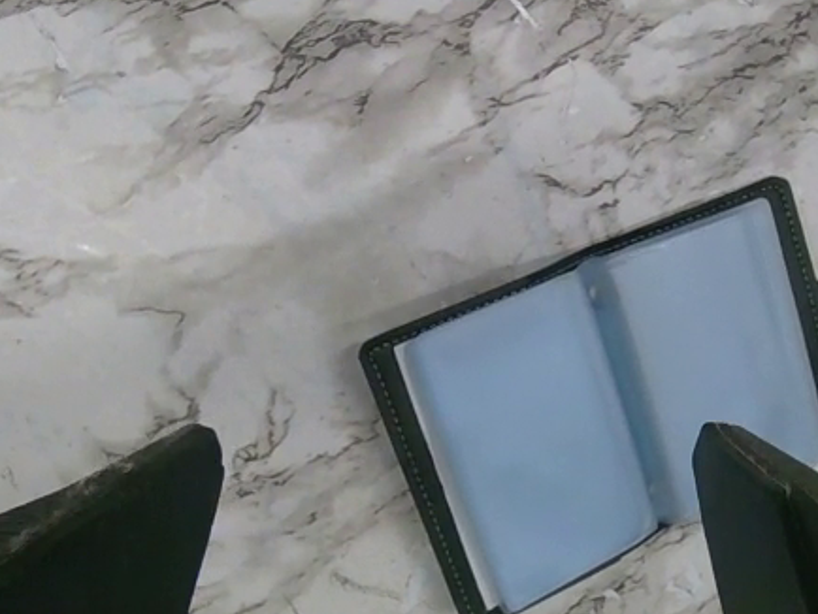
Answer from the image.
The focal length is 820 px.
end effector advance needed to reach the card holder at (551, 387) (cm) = 7.3
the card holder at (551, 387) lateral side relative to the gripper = right
